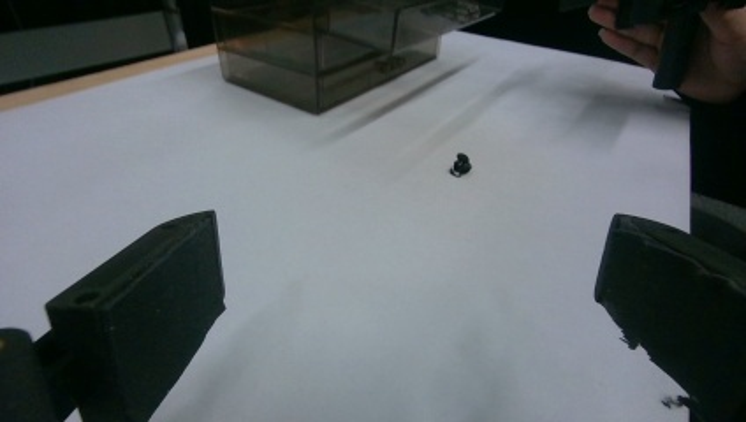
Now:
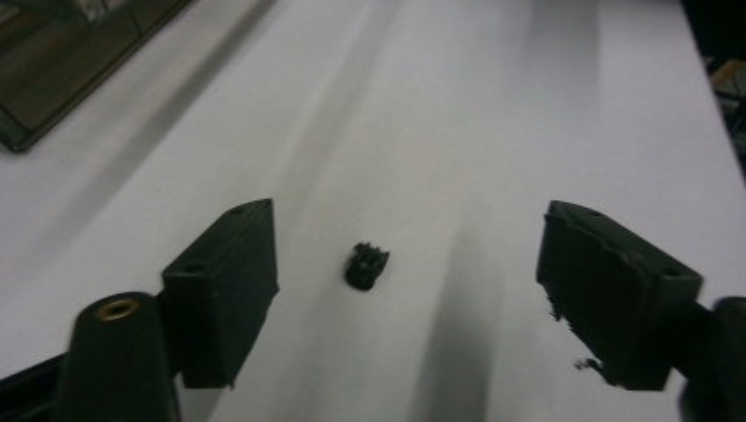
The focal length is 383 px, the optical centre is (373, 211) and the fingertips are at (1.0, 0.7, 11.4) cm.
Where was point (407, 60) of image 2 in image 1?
[502, 112]
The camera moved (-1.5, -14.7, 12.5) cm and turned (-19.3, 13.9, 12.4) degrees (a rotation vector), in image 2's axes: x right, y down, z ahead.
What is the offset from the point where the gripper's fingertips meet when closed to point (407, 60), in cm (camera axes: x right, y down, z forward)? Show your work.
Match in image 1: (502, 112)
Lens distortion: small
Without the rotation = (502, 112) rotated by (19.3, -13.9, -12.4) degrees = (376, -56)
Parallax in y = -56 - 60 = -116 px
Pixels from centre = -56 - 211 = -267 px
Depth = (focal length * move down - pixels from centre * move ahead) / parallax = (383 * (-14.7) - (-267) * 12.5) / (-116) = (-5630.1 - (-3337.5)) / (-116) = -2292.6 / (-116) = 19.8 cm
Right of the camera = (x - centre x) * depth / focal length = (407 - 373) * 19.8 / 383 = 1.8 cm
Down from the camera = (y - centre y) * depth / focal length = (60 - 211) * 19.8 / 383 = -7.8 cm
From the fingertips = (right, down, depth) - fingertips = (1.8, -7.8, 19.8) - (1.0, 0.7, 11.4) = (0.8, -8.5, 8.4) cm
If I closed now, would that point be between the fingertips? no
